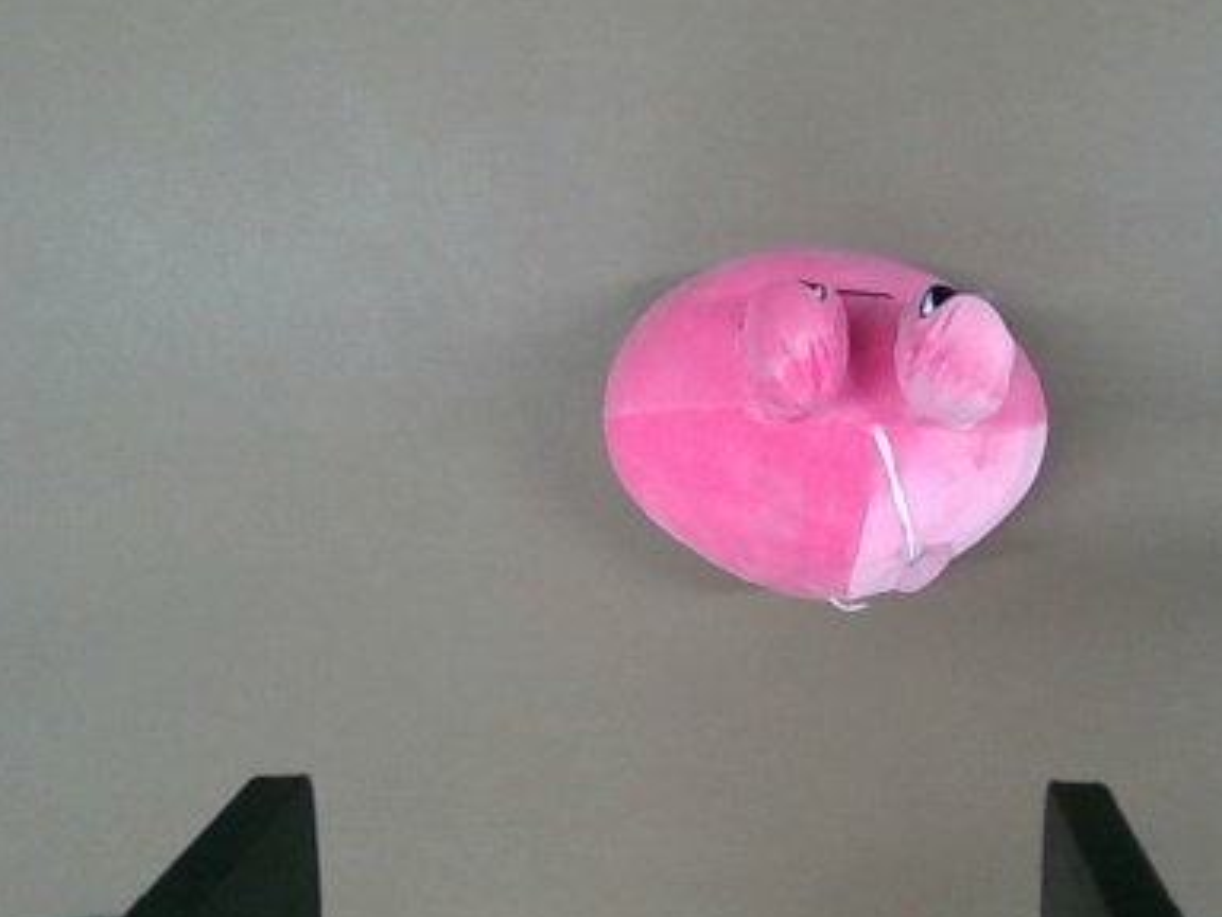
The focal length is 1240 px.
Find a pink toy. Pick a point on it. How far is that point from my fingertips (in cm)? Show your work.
Where the fingertips would meet: pixel (680, 856), depth ≈ 16.4 cm
Pink toy: pixel (822, 409), depth ≈ 45.0 cm
Forward = object depth - fingertip depth = 45.0 - 16.4 = 28.6 cm
Right of the fingertips ≈ 3.4 cm
Down from the fingertips ≈ -5.5 cm
Distance = √(forward² + right² + down²) = √(28.6² + 3.4² + (-5.5)²) = 29.3 cm
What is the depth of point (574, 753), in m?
0.62
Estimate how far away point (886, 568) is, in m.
0.49
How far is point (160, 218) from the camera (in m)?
0.60
